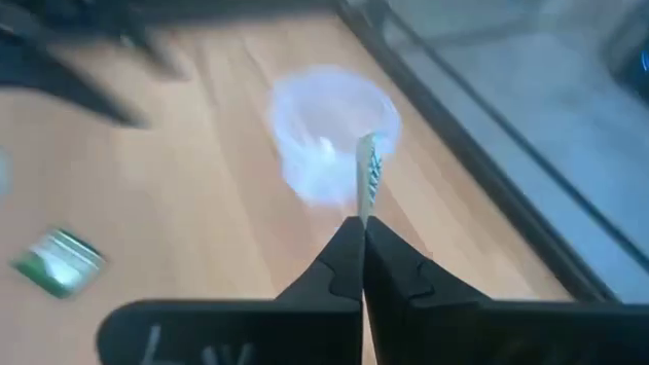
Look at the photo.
For the log: distance between the cup at (328, 141) and pixel (591, 189)? Answer in m. Roughly is fine.
Answer: about 1.8 metres
closest to cam between the cup at (328, 141) and pixel (483, 115)?
Answer: the cup at (328, 141)
From the camera, how far is pixel (591, 189)? Answer in m. Roughly is fine.
Answer: about 1.6 metres
